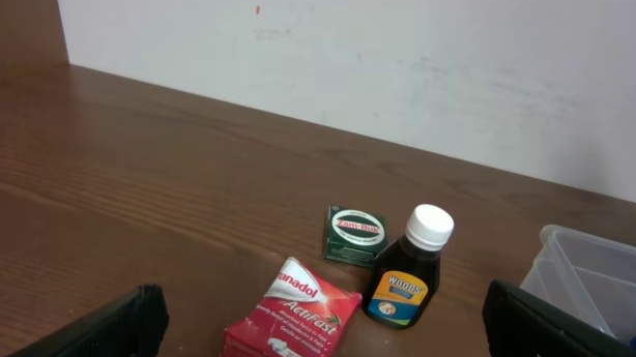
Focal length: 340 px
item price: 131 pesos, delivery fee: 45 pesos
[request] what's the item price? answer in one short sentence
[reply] the item price is 131 pesos.
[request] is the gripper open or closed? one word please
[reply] open
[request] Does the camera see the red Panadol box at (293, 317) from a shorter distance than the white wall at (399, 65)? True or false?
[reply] True.
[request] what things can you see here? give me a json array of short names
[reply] ["red panadol box", "small green box", "dark woods bottle with white cap", "clear plastic container", "brown wooden surface", "white wall", "black gripper fingers"]
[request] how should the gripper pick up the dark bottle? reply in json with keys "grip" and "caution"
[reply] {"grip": "close gently around the sides of the bottle body", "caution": "keep it upright and don't twist the cap"}
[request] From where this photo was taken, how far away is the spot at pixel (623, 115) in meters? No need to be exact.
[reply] 0.53
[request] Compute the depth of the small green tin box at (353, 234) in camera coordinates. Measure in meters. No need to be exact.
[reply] 0.34
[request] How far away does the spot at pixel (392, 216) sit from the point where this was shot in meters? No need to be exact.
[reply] 0.42
